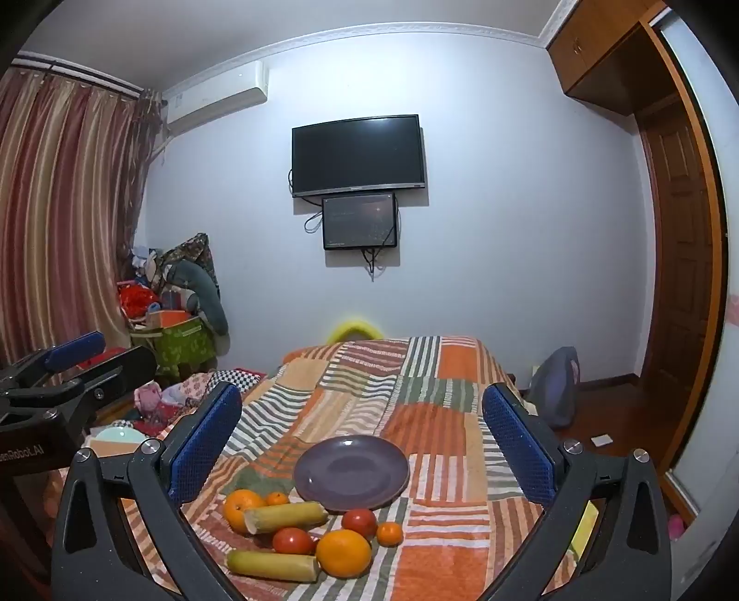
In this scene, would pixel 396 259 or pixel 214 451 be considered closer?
pixel 214 451

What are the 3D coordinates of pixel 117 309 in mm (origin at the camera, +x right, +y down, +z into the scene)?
(-1530, 15, 1317)

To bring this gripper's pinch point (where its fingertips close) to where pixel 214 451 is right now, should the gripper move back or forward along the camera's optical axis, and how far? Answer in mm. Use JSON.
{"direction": "back", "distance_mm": 44}

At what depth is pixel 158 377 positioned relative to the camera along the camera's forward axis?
136.6cm

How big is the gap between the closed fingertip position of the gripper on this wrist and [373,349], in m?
0.749

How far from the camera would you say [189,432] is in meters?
0.076

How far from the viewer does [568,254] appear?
1.334m

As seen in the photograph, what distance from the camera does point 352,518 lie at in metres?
0.293

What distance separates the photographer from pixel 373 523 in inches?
11.41

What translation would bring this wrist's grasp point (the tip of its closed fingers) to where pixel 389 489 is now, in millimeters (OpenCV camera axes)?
(42, 243, 242)

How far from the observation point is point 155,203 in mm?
1679

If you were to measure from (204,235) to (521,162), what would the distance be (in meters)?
1.964

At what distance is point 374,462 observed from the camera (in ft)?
1.476

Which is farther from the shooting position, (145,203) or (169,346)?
(145,203)

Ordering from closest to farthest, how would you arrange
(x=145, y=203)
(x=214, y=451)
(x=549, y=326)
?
(x=214, y=451), (x=549, y=326), (x=145, y=203)

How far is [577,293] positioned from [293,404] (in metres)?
1.661

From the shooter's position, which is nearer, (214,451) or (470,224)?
(214,451)

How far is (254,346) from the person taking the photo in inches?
68.69

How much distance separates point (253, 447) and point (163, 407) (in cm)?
69.1

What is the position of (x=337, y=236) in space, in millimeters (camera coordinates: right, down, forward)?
(-121, -365, 1460)

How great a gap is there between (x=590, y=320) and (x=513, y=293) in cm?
62.4

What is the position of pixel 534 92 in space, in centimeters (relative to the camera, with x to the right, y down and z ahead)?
(108.9, -133.8, 115.7)

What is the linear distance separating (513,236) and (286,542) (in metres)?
1.610

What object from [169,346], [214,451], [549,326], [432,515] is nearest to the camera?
[214,451]

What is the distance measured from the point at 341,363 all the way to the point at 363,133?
121.8 cm

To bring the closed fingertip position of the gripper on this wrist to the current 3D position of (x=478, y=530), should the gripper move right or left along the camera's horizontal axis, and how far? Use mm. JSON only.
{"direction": "right", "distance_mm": 155}

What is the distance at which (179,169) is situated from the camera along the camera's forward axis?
1.604 meters
